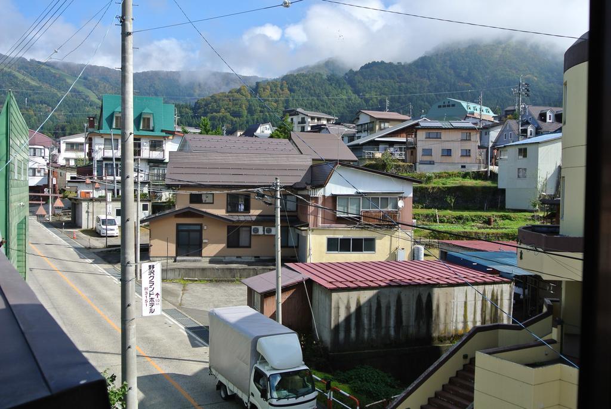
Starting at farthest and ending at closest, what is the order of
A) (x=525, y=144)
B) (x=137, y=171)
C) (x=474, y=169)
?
(x=474, y=169) → (x=525, y=144) → (x=137, y=171)

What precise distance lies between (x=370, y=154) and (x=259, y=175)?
29390 millimetres

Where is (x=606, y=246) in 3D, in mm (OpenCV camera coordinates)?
(886, 123, 1483)

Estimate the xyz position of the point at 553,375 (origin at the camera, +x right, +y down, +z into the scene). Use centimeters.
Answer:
(514, 354, 1045)

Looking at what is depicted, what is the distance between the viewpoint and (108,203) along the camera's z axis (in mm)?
42531

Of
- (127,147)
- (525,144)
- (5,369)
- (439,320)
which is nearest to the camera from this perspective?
(5,369)

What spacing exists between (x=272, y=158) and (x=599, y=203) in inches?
1359

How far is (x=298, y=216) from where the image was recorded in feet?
106

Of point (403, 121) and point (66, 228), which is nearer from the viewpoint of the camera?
point (66, 228)

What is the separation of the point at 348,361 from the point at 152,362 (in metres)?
6.48

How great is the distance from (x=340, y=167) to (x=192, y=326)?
13140 millimetres

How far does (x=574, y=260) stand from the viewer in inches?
434

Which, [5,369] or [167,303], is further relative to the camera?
[167,303]

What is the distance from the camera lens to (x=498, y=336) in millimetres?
15531

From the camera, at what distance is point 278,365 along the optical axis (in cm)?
1238

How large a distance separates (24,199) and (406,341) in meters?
15.5

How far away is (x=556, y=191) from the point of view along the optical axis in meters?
41.9

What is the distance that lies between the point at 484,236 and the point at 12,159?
94.1 ft

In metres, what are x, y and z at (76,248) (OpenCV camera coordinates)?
(-16.41, 3.12, 36.12)

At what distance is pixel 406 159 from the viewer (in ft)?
195

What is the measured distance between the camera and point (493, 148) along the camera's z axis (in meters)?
61.3

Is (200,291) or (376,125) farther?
(376,125)

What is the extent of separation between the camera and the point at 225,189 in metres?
32.2
